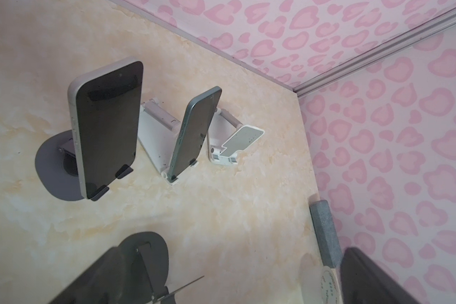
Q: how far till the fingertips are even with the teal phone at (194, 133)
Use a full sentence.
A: The remaining forward travel before the fingers are even with the teal phone at (194, 133) is 24.0cm.
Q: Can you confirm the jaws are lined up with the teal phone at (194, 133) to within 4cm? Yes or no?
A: no
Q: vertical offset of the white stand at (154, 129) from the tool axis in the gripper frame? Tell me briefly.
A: Go 9.8cm down.
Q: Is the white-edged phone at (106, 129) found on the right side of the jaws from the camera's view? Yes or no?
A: no
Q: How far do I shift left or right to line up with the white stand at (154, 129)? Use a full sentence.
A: Measured sideways from the fingers, the position of the white stand at (154, 129) is 13.1cm to the left.
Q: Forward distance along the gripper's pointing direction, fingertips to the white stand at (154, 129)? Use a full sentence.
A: The forward distance from the fingertips along the gripper's pointing direction to the white stand at (154, 129) is 28.9cm.
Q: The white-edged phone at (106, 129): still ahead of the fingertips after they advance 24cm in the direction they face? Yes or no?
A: no
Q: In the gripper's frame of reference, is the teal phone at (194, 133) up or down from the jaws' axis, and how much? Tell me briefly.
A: Move the gripper 7.9cm down.
